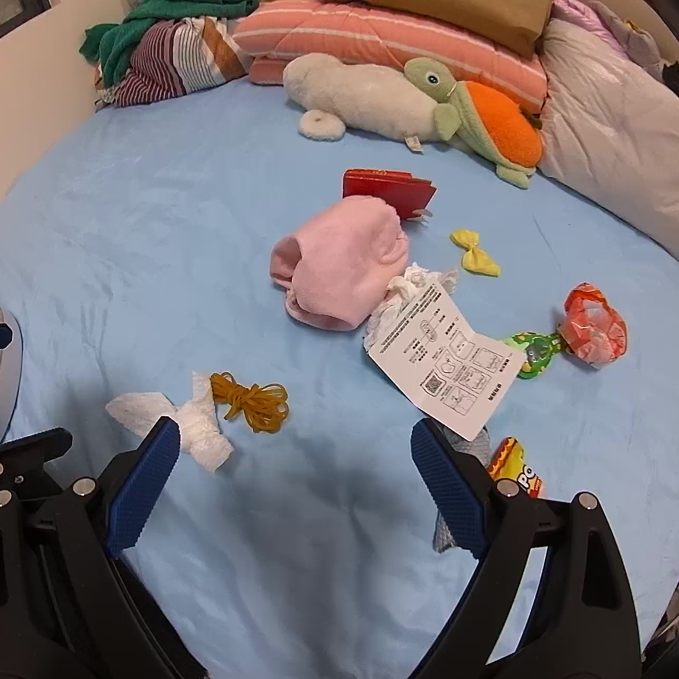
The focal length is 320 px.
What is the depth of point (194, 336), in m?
0.299
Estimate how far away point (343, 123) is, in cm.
41.7
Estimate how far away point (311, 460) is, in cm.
24.1
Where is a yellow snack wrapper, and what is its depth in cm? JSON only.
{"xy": [508, 460], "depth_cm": 20.7}
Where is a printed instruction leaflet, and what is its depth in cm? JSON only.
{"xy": [456, 373], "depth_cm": 24.9}
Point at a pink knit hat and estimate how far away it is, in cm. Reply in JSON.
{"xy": [335, 267], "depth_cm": 23.7}
